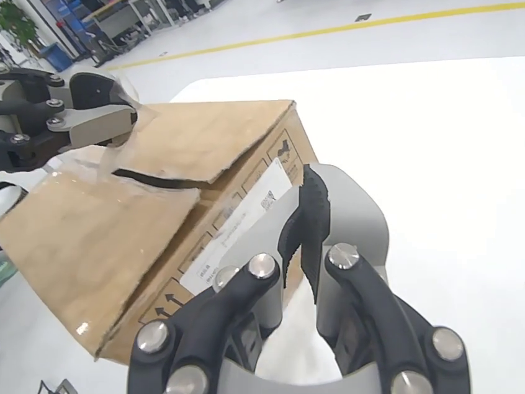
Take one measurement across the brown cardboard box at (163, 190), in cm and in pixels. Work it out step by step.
Actual size ≈ 23.5 cm
Endpoints: (48, 307), (253, 101)
Size in the image = sqrt((253 - 48)^2 + (307 - 101)^2) = 291 px
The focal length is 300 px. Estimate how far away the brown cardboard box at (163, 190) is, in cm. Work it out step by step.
Distance = focal length * actual size / size in the image = 300 * 23.5 / 291 = 24.2 cm
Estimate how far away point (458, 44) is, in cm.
168.4
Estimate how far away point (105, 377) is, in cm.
101.0
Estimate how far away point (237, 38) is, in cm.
313.9
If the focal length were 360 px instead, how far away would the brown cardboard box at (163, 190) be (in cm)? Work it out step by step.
Distance = focal length * actual size / size in the image = 360 * 23.5 / 291 = 29.1 cm
